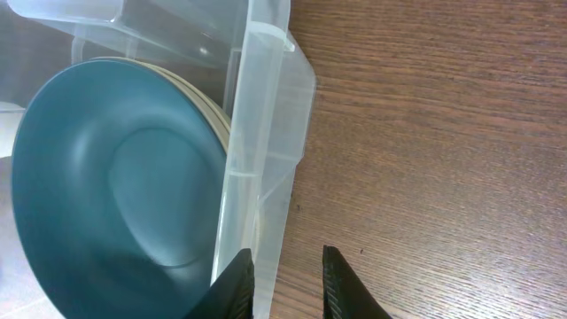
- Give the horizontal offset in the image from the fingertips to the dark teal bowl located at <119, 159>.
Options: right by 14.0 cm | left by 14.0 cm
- left by 14.0 cm
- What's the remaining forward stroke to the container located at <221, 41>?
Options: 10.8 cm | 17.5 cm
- 17.5 cm
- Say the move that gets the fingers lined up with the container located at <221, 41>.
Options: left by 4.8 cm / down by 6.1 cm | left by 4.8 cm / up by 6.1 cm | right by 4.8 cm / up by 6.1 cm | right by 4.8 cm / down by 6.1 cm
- left by 4.8 cm / up by 6.1 cm
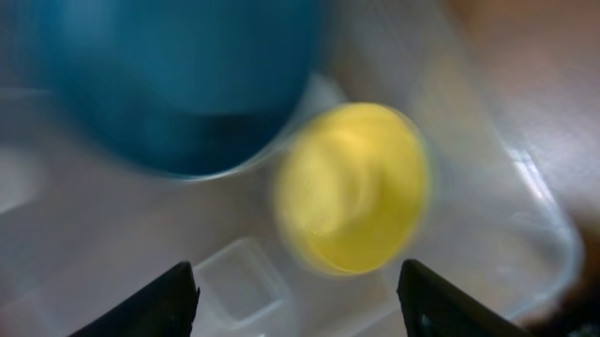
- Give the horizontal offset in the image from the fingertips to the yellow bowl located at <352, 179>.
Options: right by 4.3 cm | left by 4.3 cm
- right by 4.3 cm
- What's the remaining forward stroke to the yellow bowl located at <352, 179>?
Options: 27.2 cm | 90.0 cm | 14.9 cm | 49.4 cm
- 14.9 cm
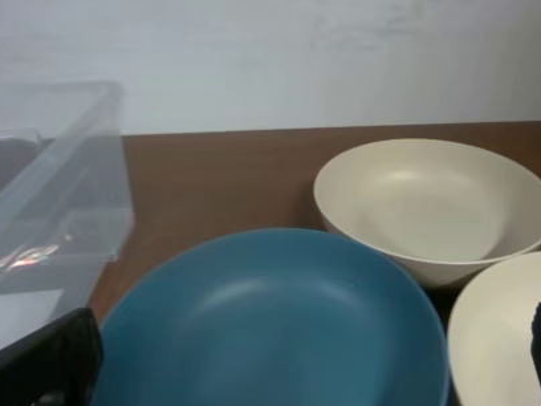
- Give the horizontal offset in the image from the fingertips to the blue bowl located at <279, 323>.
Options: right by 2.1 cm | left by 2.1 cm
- left by 2.1 cm
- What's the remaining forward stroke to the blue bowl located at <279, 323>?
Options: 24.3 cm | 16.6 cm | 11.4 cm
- 16.6 cm
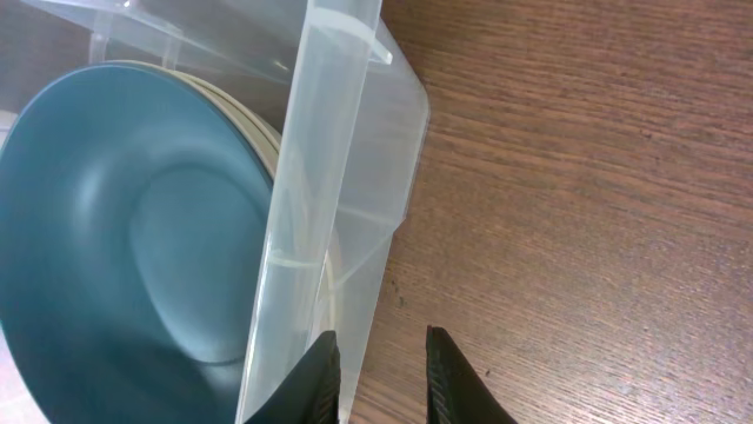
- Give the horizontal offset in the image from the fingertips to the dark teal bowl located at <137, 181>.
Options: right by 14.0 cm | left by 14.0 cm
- left by 14.0 cm
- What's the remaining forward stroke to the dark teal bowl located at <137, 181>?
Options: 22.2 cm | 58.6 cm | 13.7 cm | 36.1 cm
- 13.7 cm
